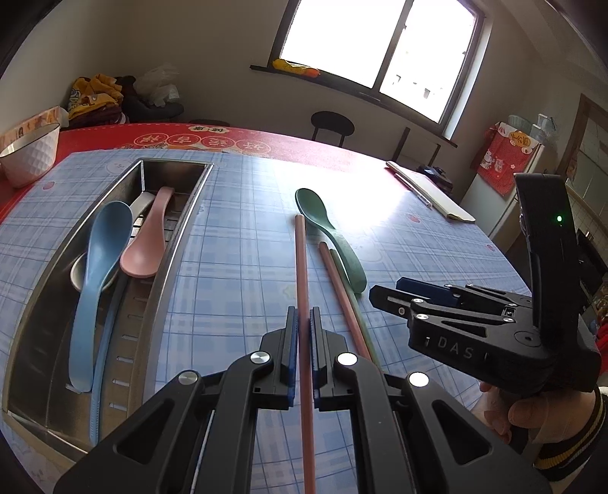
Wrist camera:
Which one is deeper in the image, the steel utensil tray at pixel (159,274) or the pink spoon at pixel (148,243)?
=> pink spoon
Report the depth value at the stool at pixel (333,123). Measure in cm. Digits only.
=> 111.4
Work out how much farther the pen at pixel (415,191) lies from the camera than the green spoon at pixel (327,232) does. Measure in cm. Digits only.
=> 26.2
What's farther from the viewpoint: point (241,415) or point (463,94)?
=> point (463,94)
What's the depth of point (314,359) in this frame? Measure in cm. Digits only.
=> 8.3
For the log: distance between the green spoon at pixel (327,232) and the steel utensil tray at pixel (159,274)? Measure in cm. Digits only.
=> 16.1
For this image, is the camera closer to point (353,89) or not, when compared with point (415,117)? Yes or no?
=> yes
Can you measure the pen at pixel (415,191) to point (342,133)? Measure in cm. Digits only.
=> 83.6
